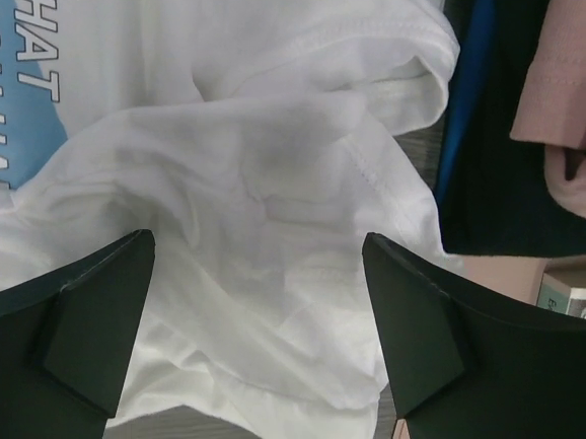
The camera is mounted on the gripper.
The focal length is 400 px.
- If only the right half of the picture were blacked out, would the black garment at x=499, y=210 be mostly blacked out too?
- yes
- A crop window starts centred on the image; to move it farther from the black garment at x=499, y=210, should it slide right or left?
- left
